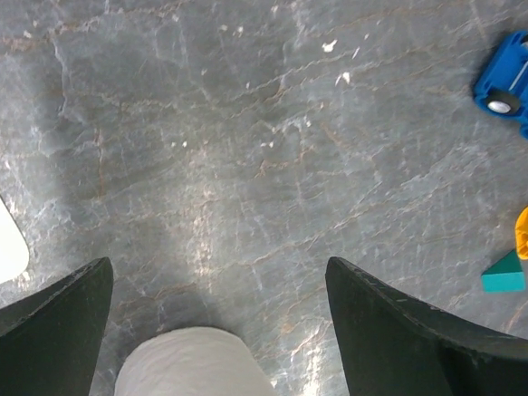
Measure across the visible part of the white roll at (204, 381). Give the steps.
True span ≈ 10.4 cm
Edge pixels: (117, 381), (268, 381)
Span in pixels = 268 − 117 = 151 px
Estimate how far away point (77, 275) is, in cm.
12.2
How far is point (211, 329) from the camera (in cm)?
29.2
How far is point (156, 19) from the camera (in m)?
0.221
